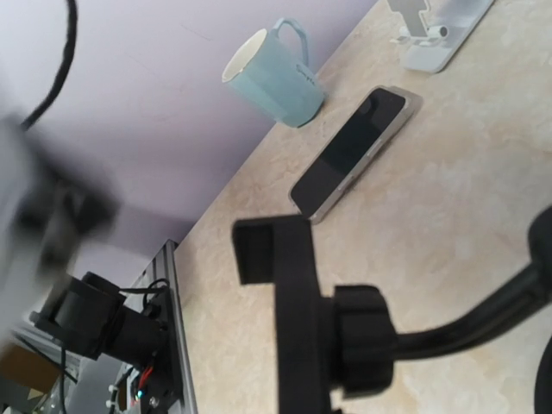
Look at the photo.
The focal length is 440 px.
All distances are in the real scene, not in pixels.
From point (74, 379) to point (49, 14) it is 578 millimetres.
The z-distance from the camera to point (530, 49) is 310 millimetres.
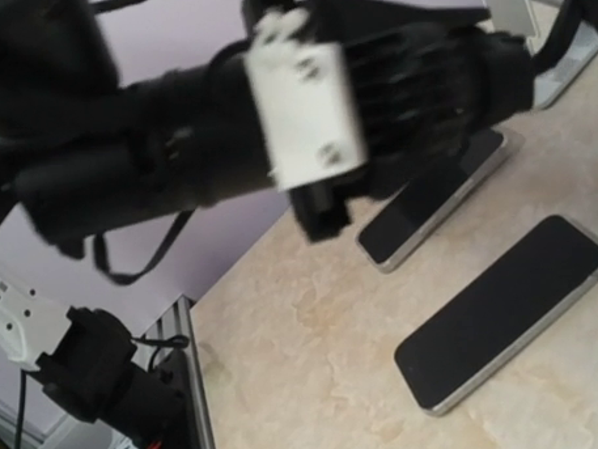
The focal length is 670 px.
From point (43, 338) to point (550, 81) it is 466 millimetres.
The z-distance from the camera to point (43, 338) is 520 millimetres.
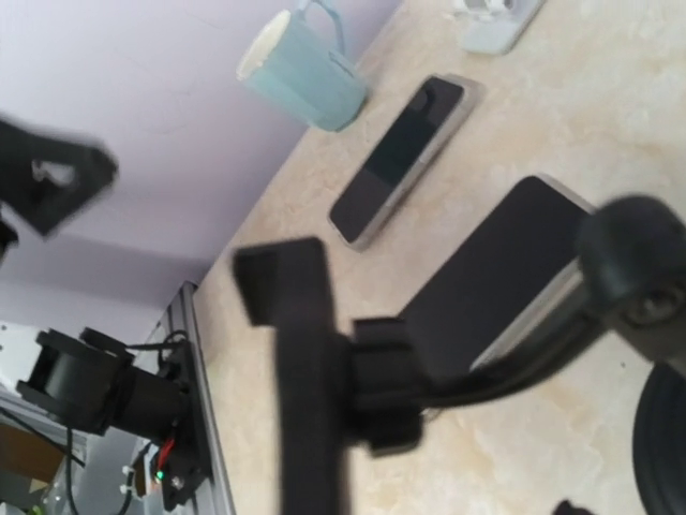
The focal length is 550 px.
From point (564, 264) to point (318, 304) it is 190 millimetres.
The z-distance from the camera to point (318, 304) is 108 millimetres.
